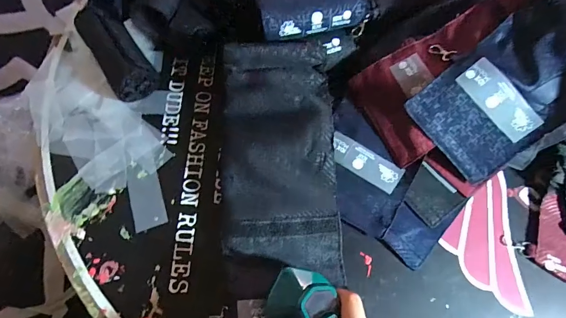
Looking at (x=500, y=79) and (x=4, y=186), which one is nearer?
(x=500, y=79)

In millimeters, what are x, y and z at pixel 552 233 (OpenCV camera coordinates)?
(337, 93, 447)

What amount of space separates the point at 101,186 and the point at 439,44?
0.471 meters

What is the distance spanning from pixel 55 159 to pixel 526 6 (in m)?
0.619

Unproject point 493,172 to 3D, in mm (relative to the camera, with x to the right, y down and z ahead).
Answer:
(262, 16, 444)

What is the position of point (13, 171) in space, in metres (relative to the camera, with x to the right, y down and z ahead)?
(-0.515, 0.023, 0.682)

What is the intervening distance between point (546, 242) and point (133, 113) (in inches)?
22.07

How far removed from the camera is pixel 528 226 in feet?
1.490

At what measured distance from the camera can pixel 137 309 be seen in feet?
1.326

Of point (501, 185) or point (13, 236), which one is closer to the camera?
point (501, 185)

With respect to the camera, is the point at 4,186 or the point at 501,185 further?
the point at 4,186

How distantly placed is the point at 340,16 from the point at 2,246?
29.78 inches

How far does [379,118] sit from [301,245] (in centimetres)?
20.0

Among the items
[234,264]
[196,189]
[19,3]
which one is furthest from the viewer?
[19,3]

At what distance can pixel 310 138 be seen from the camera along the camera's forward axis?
1.477 ft

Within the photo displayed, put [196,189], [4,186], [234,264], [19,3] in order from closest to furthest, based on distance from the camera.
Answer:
[234,264] → [196,189] → [4,186] → [19,3]

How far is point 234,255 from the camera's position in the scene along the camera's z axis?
419 millimetres

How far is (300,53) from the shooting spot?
0.466 meters

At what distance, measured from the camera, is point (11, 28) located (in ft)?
2.666

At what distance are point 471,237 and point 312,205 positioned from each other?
207 mm

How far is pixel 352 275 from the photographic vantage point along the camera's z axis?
42.6cm

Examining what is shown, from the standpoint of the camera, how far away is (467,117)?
17.19 inches

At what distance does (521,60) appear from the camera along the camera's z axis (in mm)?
419
